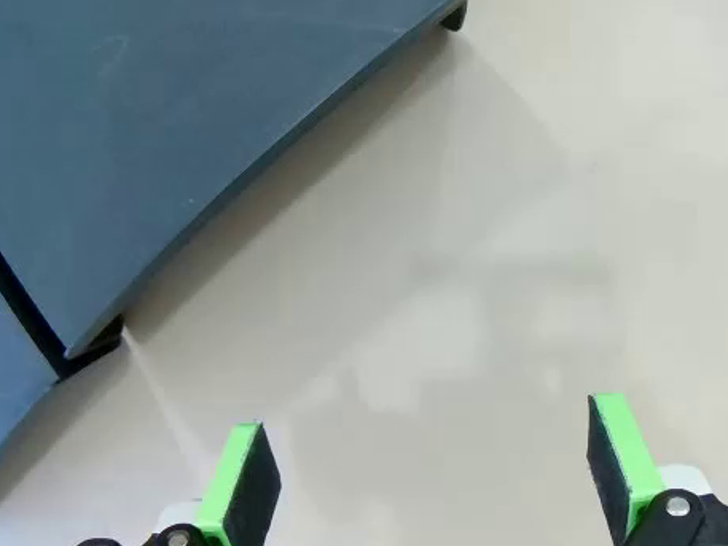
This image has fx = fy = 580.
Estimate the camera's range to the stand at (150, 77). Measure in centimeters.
20.7 cm.
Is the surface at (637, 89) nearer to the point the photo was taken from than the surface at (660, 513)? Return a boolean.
False
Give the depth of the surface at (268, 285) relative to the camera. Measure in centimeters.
26.7 cm.
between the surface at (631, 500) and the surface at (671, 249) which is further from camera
The surface at (671, 249).
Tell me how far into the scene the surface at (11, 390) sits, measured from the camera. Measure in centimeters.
23.0 cm.
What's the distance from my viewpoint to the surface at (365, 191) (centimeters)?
25.8 cm.
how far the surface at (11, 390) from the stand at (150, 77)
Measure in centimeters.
15.3 cm.
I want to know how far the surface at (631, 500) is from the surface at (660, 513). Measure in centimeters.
0.9 cm.
